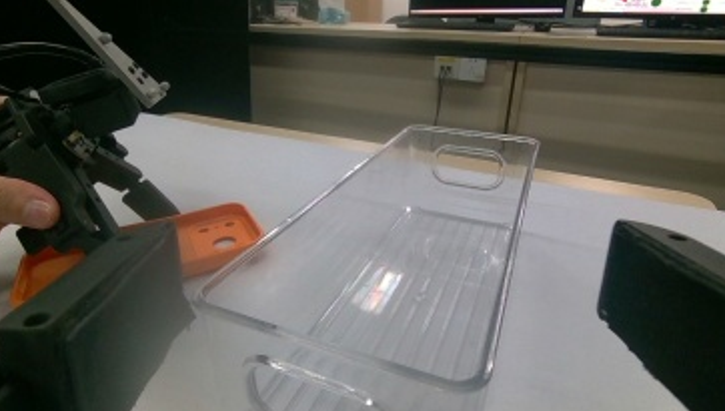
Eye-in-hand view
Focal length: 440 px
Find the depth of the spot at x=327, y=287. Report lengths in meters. 0.250 m
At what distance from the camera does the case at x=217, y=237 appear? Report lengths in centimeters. 32.7 cm
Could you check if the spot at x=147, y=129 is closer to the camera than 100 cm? yes
